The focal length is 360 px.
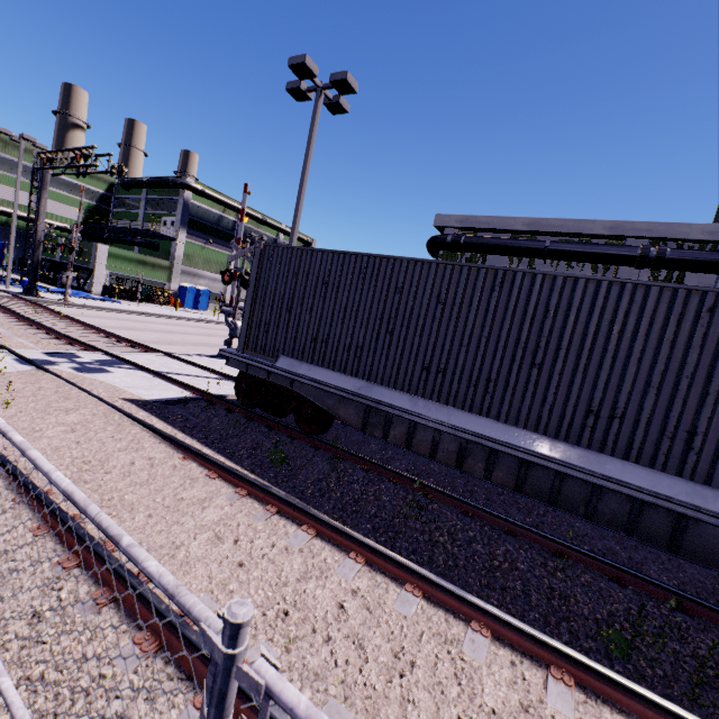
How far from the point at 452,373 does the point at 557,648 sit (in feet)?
12.1

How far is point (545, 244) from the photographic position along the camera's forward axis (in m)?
19.8

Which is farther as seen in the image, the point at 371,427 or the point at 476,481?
the point at 476,481

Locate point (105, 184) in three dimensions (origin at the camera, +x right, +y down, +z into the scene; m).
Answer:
(-34.48, -23.67, 48.72)

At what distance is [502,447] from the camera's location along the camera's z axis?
5.43 meters

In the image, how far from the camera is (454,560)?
488 cm

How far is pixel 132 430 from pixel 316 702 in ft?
17.9

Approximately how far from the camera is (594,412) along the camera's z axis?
502 centimetres

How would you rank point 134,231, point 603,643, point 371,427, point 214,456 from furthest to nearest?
point 134,231
point 371,427
point 214,456
point 603,643

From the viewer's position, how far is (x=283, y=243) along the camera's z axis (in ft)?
188

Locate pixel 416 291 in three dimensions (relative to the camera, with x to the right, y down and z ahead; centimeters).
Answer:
(101, -121, 640)

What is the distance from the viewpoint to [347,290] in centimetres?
712

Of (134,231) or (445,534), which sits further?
(134,231)

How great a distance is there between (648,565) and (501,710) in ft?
14.4

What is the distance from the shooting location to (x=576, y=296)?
203 inches

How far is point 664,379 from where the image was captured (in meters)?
4.67

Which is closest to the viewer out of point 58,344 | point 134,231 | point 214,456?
point 214,456

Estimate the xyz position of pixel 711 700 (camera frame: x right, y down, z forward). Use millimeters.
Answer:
(3400, 3292, 3471)

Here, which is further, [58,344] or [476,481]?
[58,344]

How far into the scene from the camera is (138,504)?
4.48 metres

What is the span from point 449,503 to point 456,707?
3.44m

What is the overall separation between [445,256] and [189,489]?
22.1 metres

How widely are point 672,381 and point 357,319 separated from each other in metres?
4.84
